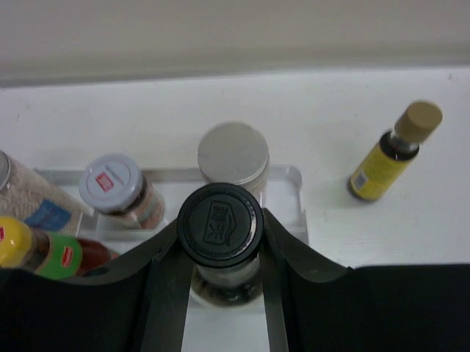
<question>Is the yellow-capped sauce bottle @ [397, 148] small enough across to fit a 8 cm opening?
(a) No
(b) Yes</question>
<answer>(b)</answer>
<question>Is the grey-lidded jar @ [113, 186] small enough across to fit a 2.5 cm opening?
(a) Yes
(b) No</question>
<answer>(b)</answer>
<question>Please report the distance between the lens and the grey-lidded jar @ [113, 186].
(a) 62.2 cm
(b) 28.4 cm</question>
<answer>(b)</answer>
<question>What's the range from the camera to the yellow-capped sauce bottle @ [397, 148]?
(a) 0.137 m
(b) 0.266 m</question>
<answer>(b)</answer>
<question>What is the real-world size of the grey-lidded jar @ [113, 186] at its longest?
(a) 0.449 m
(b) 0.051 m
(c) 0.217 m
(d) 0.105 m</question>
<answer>(d)</answer>
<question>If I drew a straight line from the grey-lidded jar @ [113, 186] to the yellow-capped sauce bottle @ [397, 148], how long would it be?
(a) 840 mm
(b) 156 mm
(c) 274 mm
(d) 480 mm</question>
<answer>(c)</answer>
